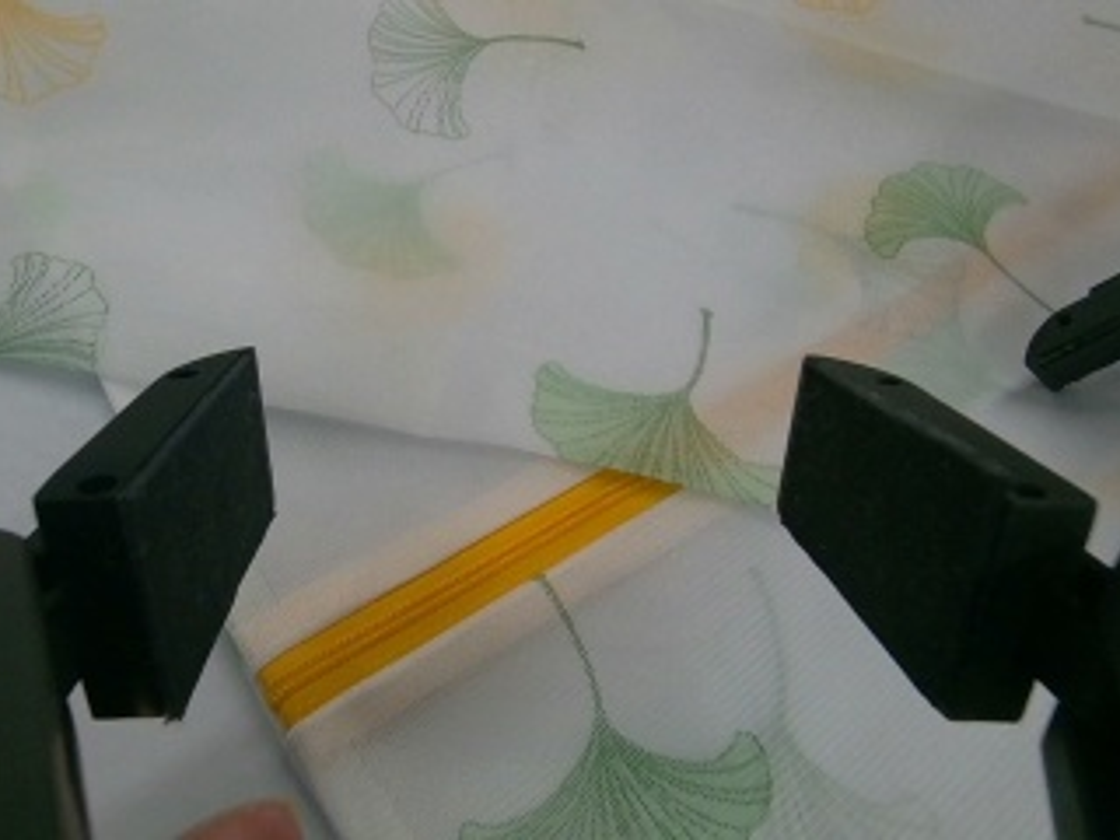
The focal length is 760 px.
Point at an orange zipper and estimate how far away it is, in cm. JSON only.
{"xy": [470, 586], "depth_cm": 14.4}
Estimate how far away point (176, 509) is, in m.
0.080
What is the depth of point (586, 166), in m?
0.220
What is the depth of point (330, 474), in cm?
15.5
